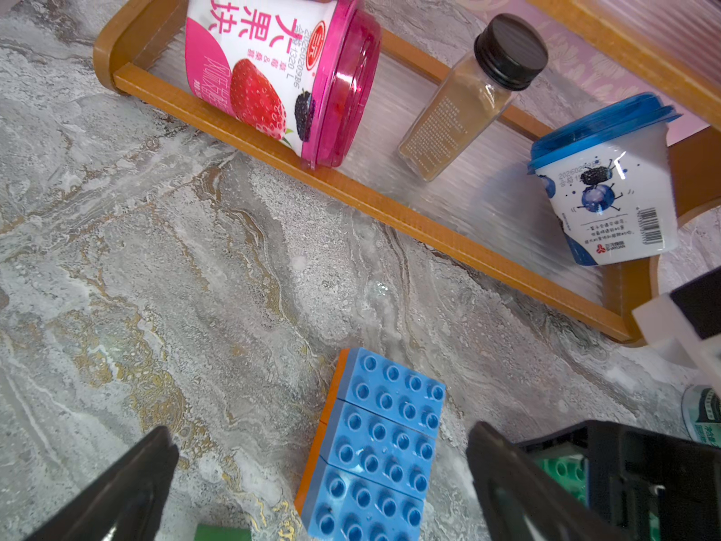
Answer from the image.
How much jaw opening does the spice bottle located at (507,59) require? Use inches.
1.6in.
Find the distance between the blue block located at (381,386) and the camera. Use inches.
7.4in.
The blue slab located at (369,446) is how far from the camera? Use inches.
6.9in.
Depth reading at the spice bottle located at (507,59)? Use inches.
6.9in.
